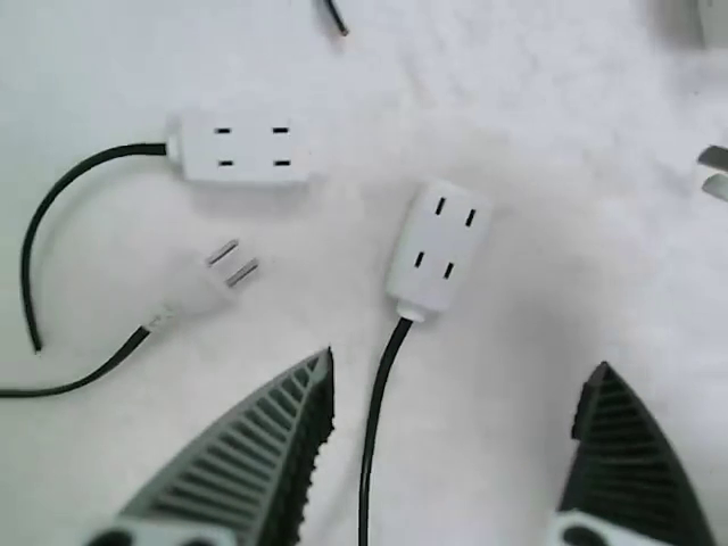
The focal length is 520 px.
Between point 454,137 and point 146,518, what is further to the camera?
point 454,137

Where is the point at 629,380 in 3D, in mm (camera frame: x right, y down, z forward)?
(111, 45, 208)

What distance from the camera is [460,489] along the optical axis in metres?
0.224

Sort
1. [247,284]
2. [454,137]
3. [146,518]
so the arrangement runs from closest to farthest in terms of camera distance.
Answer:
[146,518], [454,137], [247,284]

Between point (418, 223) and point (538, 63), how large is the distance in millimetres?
68

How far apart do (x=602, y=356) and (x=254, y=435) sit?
0.518 feet

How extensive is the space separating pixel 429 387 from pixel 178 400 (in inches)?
4.18

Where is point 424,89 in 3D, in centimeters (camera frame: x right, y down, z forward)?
(2.5, -6.2, 18.0)

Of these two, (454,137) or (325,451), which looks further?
(325,451)

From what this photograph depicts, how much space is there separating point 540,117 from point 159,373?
0.179m

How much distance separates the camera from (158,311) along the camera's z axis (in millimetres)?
198

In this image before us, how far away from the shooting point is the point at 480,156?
7.32 inches

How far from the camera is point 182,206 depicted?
202 millimetres

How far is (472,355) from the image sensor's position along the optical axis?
0.207 meters

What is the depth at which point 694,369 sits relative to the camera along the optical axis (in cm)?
20.6

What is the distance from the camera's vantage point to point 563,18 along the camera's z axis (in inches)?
6.76

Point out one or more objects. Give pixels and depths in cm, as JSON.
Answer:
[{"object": "white two-slot outlet socket", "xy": [438, 245], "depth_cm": 19.6}, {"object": "loose two-prong plug", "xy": [217, 273], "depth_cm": 19.8}]

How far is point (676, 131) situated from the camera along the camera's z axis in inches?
7.13
